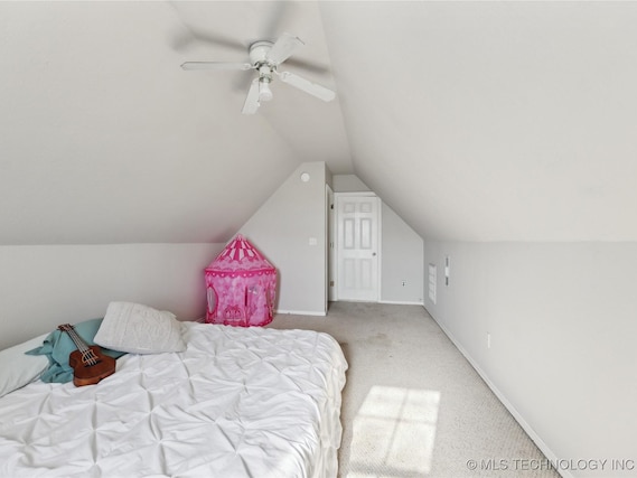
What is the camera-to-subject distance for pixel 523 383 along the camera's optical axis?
1.89m

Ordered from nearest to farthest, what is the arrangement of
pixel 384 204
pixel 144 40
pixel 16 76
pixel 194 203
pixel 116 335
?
pixel 16 76, pixel 144 40, pixel 116 335, pixel 194 203, pixel 384 204

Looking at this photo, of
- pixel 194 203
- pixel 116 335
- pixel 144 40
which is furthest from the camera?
pixel 194 203

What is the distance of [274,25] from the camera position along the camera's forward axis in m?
1.61

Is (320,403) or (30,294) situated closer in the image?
(320,403)

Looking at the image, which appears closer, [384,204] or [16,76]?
[16,76]

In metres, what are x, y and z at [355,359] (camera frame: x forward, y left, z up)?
(2.89, -0.35, -1.15)

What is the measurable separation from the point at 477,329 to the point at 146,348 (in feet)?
8.47

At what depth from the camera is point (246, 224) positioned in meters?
4.65

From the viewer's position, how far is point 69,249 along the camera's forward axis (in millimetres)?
2297

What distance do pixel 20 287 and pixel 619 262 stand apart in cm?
325

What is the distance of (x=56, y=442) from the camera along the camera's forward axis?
1.10 m

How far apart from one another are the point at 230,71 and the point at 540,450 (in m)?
2.90

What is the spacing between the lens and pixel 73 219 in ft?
6.84

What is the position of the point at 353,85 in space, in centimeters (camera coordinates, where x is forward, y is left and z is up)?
(204, -23, 103)

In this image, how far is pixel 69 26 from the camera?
1234 mm

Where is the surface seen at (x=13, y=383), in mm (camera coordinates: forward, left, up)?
(1455, 1494, -708)

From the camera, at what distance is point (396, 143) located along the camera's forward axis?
2.36 meters

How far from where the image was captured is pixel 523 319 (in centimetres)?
191

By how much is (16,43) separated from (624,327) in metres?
2.61

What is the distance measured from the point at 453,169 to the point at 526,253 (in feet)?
2.24

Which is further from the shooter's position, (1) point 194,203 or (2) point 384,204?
(2) point 384,204

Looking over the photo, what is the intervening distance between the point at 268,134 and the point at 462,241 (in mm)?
2267
